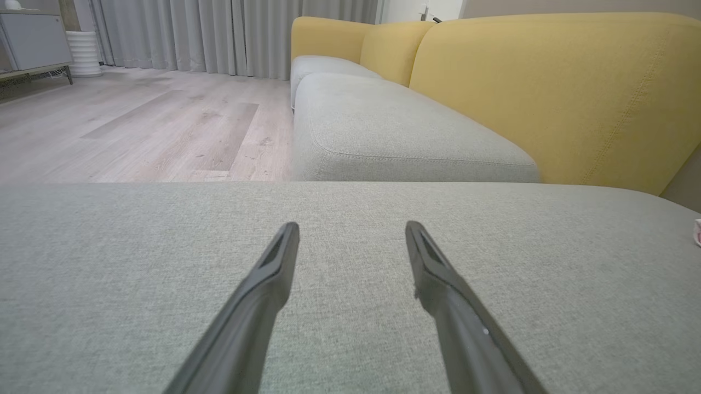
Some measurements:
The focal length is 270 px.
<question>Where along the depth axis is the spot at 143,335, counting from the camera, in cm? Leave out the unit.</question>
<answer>12.9</answer>
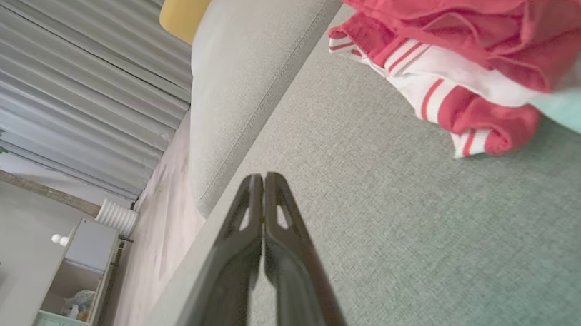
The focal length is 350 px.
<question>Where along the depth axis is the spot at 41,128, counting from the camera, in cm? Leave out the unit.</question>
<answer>340.8</answer>
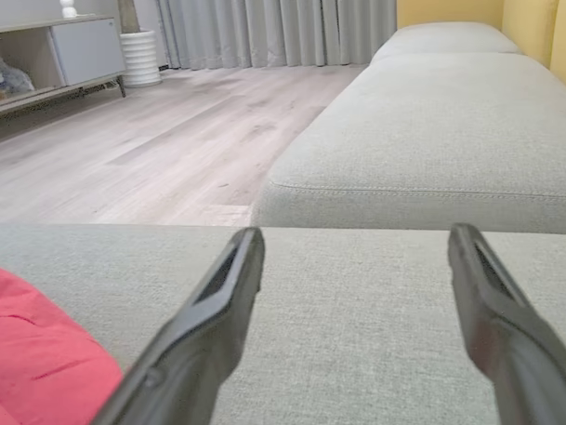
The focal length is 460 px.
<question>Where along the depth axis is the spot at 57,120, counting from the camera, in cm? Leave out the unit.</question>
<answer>264.1</answer>
